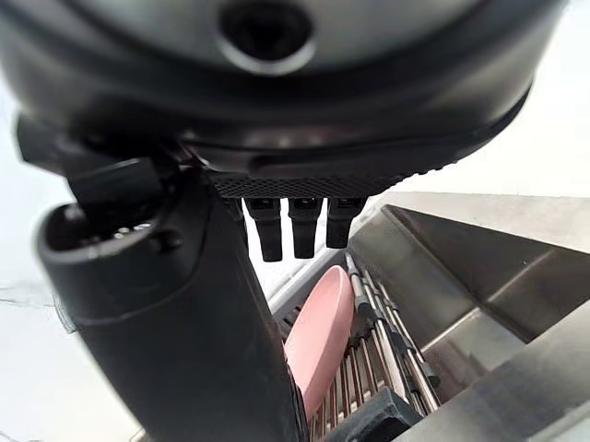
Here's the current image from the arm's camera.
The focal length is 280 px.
In terms of distance to the camera, between pixel (138, 341) and pixel (454, 401) the larger belongs to pixel (454, 401).
Pixel (325, 180) sits 83 millimeters from the camera.
Pixel (563, 415) has a depth from the camera of 64 millimeters.
The vector from pixel (495, 21) to pixel (232, 327) has a length of 74 millimeters.
Along the camera's viewing axis, pixel (495, 21) is 42 millimeters out.
